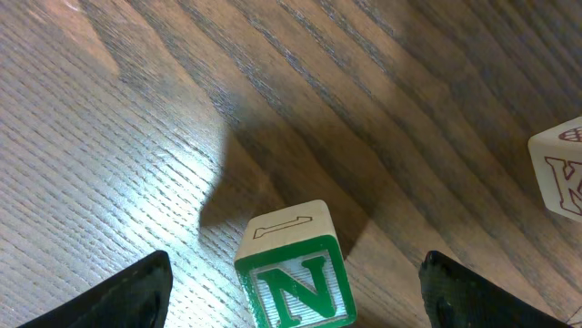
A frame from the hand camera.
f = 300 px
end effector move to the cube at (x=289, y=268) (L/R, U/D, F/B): 0.0 cm left, 1.1 cm up, 1.1 cm back.
